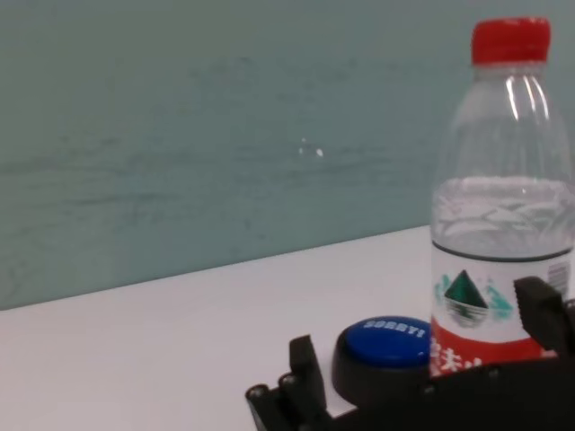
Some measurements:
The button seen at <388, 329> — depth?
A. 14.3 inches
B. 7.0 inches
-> A.
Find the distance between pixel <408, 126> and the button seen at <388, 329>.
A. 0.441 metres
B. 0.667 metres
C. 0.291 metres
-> A.
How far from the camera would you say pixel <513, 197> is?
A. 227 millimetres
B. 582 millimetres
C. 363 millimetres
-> A.
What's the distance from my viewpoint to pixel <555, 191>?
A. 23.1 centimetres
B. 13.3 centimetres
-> A.
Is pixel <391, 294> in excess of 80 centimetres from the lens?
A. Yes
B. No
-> B.
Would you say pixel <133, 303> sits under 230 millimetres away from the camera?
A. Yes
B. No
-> B.
